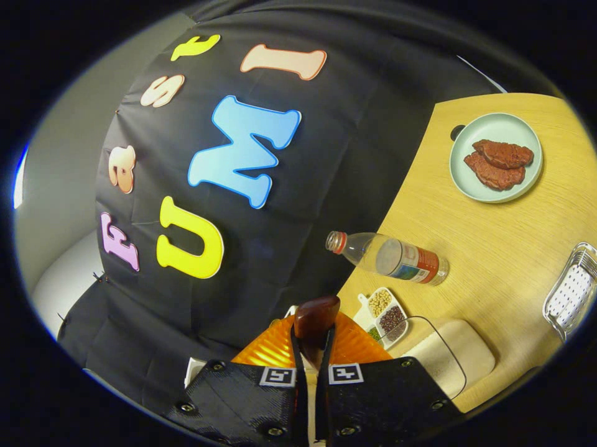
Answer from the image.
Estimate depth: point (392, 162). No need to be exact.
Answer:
Approx. 53 centimetres.
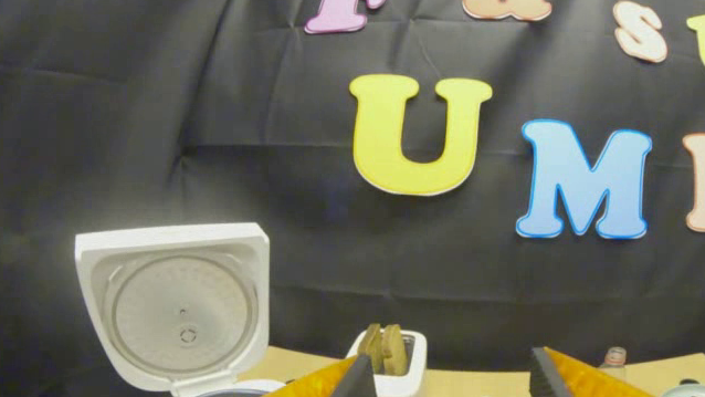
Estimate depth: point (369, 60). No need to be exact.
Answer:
Approx. 91 centimetres.
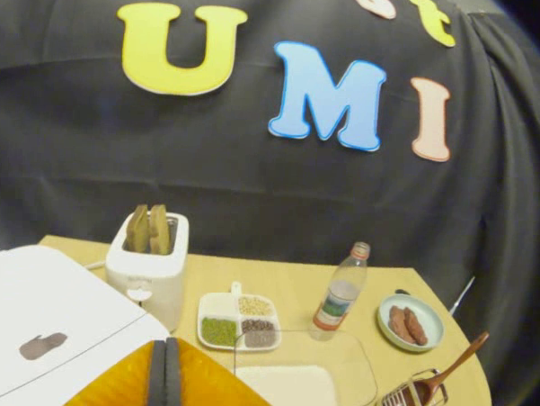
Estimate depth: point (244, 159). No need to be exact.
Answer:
Approx. 81 centimetres.
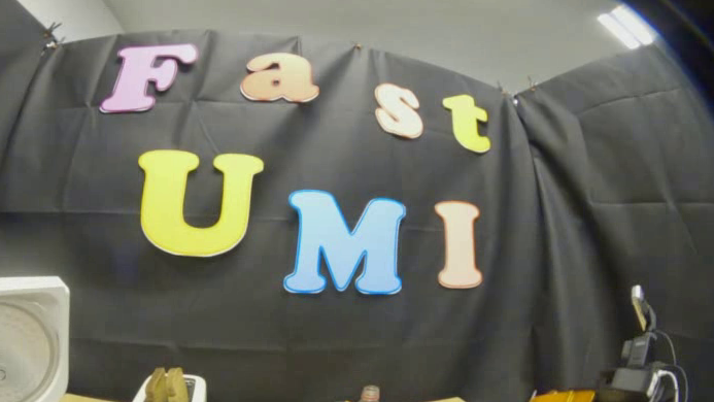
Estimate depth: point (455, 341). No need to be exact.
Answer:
Approx. 100 centimetres.
